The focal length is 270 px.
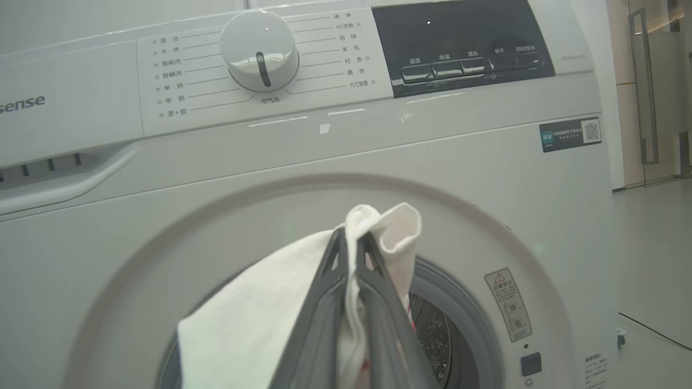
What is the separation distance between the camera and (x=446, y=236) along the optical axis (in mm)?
219

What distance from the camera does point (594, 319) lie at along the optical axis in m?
0.227

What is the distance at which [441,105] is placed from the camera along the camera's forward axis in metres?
0.205

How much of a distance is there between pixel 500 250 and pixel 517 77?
0.142 meters

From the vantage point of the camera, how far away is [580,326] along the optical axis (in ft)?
0.742

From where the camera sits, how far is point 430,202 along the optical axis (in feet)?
0.704

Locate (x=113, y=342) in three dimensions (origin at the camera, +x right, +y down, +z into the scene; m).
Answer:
(-0.177, 0.118, 0.194)

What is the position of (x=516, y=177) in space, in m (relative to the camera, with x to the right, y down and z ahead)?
(0.135, -0.009, 0.210)

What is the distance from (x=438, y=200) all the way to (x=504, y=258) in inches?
3.07

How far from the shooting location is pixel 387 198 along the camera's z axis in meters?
0.215

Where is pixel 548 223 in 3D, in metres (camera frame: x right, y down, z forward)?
(0.167, 0.029, 0.216)

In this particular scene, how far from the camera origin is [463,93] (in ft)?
0.675

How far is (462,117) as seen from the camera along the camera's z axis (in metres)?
0.203

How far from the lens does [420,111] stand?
0.205 meters
